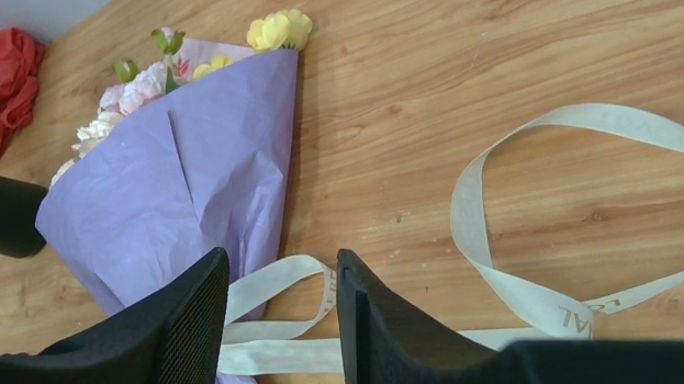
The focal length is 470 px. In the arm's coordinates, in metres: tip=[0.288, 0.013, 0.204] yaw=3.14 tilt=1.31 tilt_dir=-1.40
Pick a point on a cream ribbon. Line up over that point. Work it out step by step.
Cream ribbon: pixel (259, 352)
Spot straight below the gripper: (453, 326)
Gap right in the image ≈ -0.118 m
Gap up in the image ≈ -0.014 m
Image right, in the arm's axes = (cos(yaw), sin(yaw)) = (cos(3.14), sin(3.14)) = (-1.000, 0.002)
Image up, in the arm's axes = (-sin(yaw), cos(yaw)) = (-0.002, -1.000)
Move = gap right × image right + gap up × image up = -0.118 × (-1.000, 0.002) + (-0.014) × (-0.002, -1.000) = (0.118, 0.014) m
New position = tip + move = (0.288, 0.013) + (0.118, 0.014) = (0.406, 0.027) m
Distance to move = √(0.118² + 0.014²) = 0.119 m
Lined up to begin with (within 0.02 m)? 0.119 ≥ 0.02, so no
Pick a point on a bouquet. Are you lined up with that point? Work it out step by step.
Bouquet: pixel (168, 189)
Spot straight below the gripper: (453, 326)
Gap right in the image ≈ -0.174 m
Gap up in the image ≈ 0.102 m
Image right, in the arm's axes = (cos(yaw), sin(yaw)) = (cos(3.14), sin(3.14)) = (-1.000, 0.002)
Image up, in the arm's axes = (-sin(yaw), cos(yaw)) = (-0.002, -1.000)
Move = gap right × image right + gap up × image up = -0.174 × (-1.000, 0.002) + 0.102 × (-0.002, -1.000) = (0.174, -0.102) m
New position = tip + move = (0.288, 0.013) + (0.174, -0.102) = (0.462, -0.089) m
Distance to move = √(0.174² + (-0.102)²) = 0.202 m
Lined up (within 0.02 m)? 0.202 ≥ 0.02, so no
